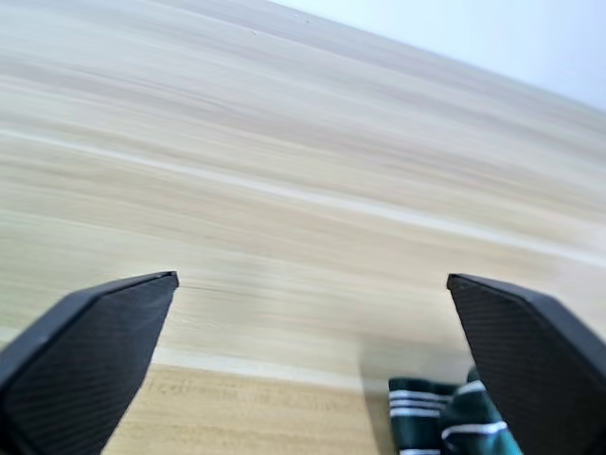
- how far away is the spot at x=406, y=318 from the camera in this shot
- around 17.5 centimeters
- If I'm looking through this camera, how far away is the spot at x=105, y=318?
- around 6.5 centimeters
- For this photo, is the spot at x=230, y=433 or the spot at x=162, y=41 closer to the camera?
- the spot at x=230, y=433
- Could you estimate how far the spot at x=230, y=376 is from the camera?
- around 13.8 centimeters
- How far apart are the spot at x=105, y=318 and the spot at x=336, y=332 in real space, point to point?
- around 11.9 centimeters
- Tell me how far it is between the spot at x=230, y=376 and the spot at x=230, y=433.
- around 2.3 centimeters
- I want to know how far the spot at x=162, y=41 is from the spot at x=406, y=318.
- around 37.4 centimeters
